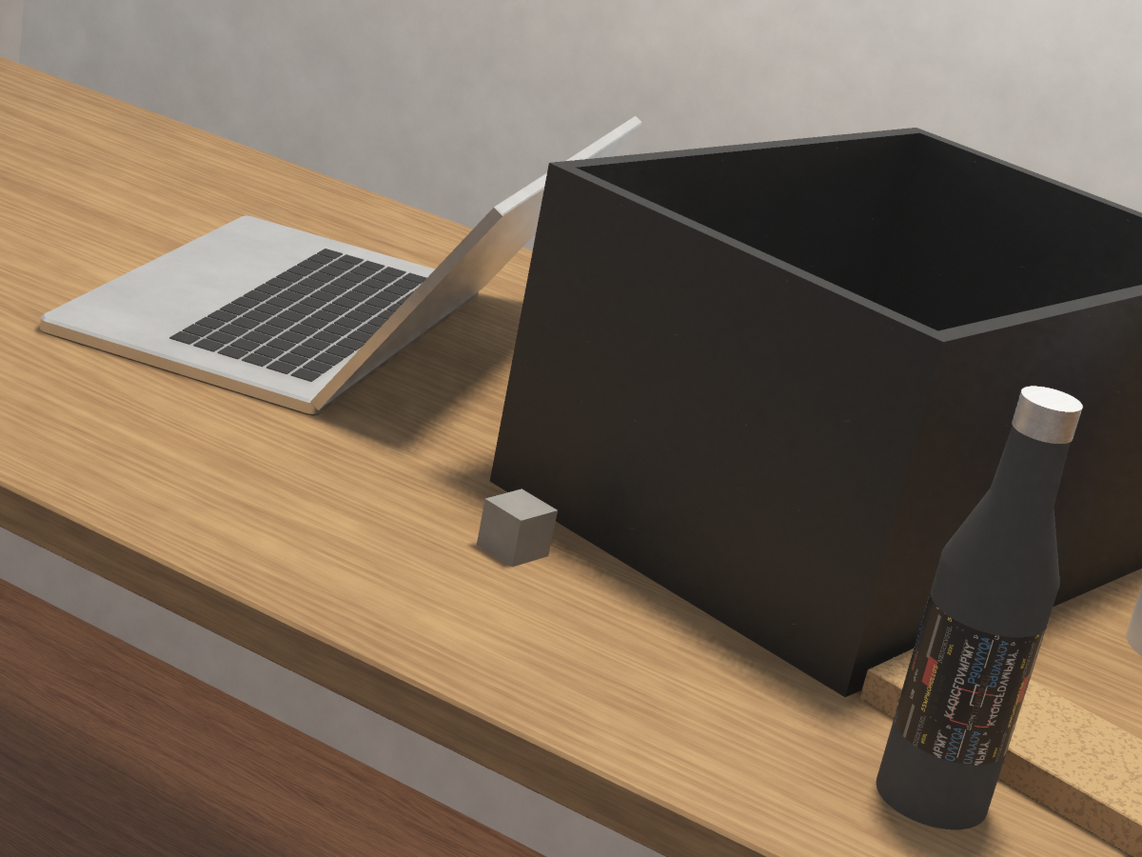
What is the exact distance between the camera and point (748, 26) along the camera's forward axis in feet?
6.554

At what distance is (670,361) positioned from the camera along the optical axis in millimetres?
1179

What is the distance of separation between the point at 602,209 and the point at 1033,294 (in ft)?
1.327

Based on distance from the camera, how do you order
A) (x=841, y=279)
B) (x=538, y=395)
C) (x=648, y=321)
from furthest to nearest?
(x=841, y=279)
(x=538, y=395)
(x=648, y=321)

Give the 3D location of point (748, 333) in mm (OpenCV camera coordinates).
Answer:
(102, -54, 1134)

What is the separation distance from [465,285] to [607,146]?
5.78 inches

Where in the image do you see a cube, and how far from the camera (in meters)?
[517, 528], 1.191 meters

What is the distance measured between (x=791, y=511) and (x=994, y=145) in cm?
87.9

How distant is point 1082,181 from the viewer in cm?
186.9

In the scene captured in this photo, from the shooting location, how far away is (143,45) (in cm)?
239.7

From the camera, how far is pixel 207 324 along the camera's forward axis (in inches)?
56.40

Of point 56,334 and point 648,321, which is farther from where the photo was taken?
point 56,334

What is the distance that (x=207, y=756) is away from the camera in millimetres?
2468

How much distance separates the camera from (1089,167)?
6.110 feet

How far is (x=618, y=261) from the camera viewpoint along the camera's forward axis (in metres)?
1.195

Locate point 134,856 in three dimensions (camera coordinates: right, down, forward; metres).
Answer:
(-0.498, 0.489, 2.259)

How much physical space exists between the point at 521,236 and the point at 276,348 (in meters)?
0.215

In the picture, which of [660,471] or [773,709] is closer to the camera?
[773,709]
